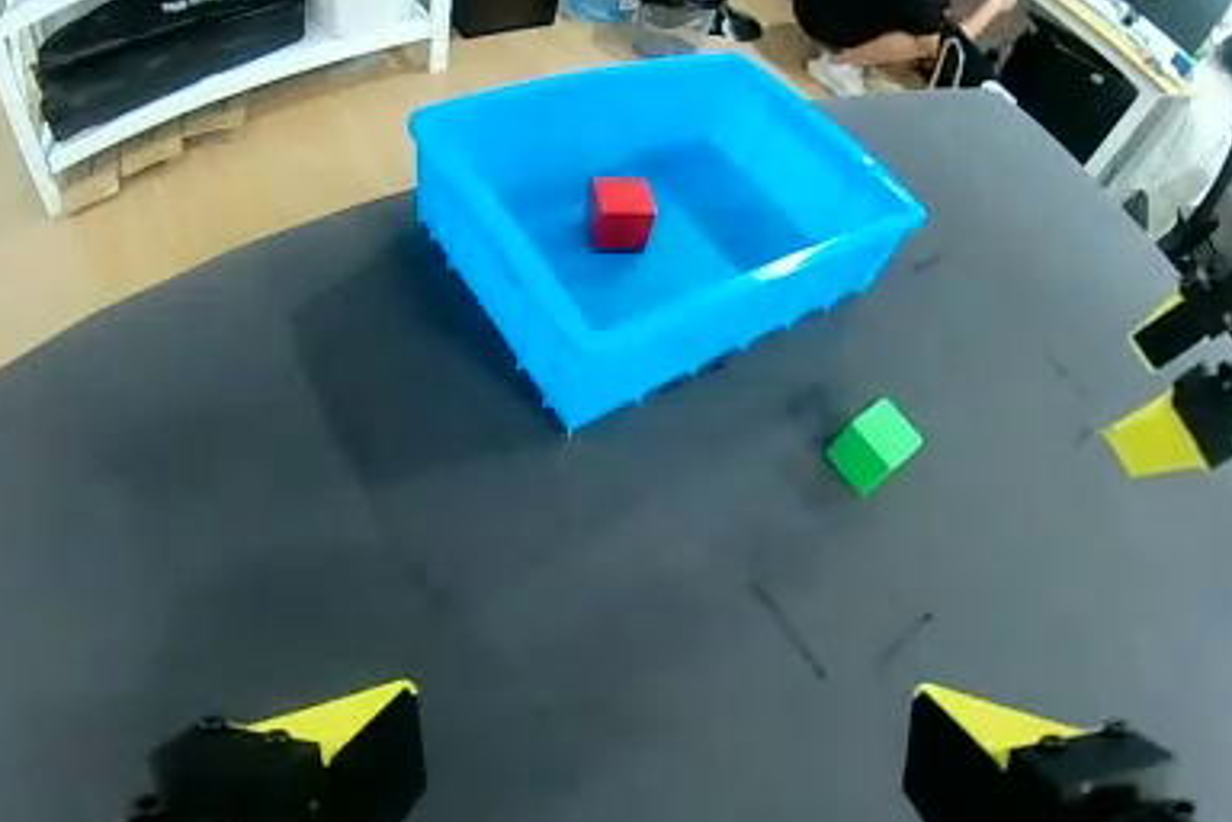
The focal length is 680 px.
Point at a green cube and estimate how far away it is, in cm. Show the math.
Pixel: (874, 444)
Opposite edges: (841, 474), (907, 417)
Size in pixels = √((907 − 841)² + (474 − 417)²) = 87 px
Actual size ≈ 4.2 cm
Distance from the camera = focal length × actual size ÷ size in pixels = 680 × 4.2 ÷ 87 = 32.8 cm
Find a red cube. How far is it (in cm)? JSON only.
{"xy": [624, 210], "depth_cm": 33.0}
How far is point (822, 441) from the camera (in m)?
0.331
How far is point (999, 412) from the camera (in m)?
0.378
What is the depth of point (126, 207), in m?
1.127
